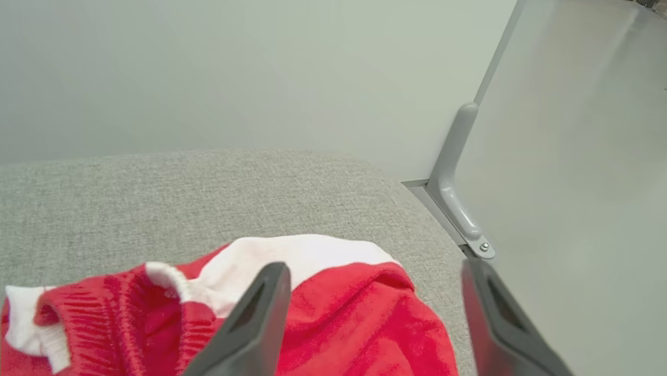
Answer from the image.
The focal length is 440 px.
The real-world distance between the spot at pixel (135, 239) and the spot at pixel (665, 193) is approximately 149.2 cm.
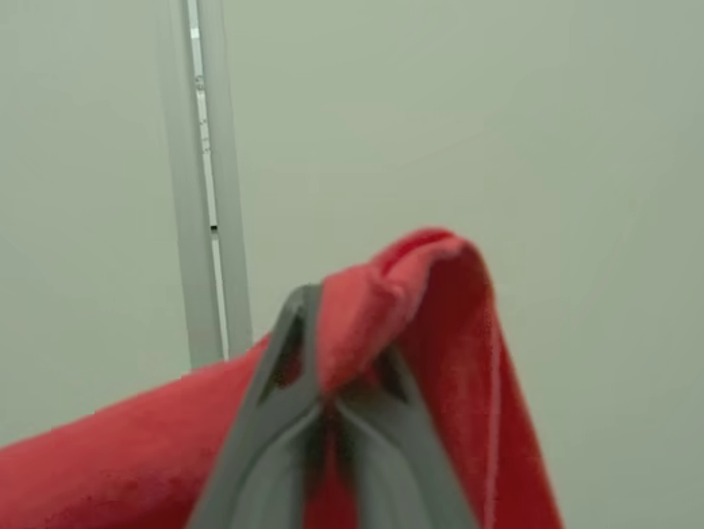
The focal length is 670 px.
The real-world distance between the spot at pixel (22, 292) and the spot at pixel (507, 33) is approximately 63.9 cm.
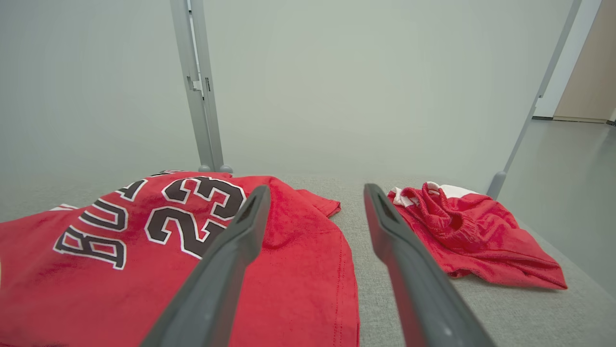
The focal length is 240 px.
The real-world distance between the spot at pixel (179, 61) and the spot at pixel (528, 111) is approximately 105.2 cm.
